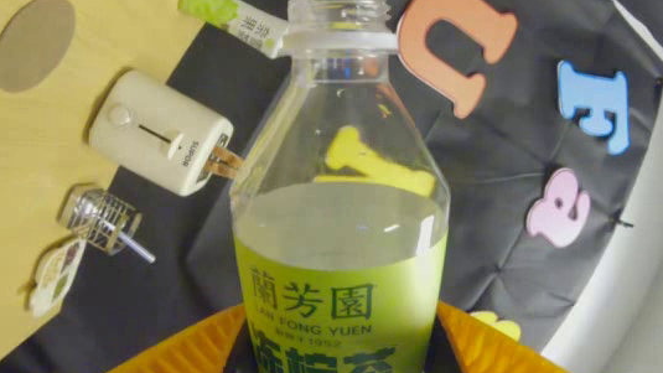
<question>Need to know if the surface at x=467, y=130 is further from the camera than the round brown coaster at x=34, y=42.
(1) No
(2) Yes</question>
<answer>(2) Yes</answer>
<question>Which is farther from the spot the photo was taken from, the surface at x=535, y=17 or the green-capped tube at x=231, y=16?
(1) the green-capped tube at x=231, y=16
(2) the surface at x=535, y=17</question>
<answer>(2) the surface at x=535, y=17</answer>
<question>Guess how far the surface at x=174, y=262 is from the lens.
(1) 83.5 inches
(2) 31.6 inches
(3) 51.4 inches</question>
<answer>(2) 31.6 inches</answer>
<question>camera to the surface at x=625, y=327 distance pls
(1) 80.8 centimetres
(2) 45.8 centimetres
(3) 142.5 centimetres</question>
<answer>(3) 142.5 centimetres</answer>
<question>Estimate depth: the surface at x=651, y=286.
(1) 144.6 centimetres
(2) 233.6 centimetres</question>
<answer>(1) 144.6 centimetres</answer>
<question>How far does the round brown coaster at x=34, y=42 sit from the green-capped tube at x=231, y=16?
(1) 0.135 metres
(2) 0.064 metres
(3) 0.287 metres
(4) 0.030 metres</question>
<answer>(3) 0.287 metres</answer>
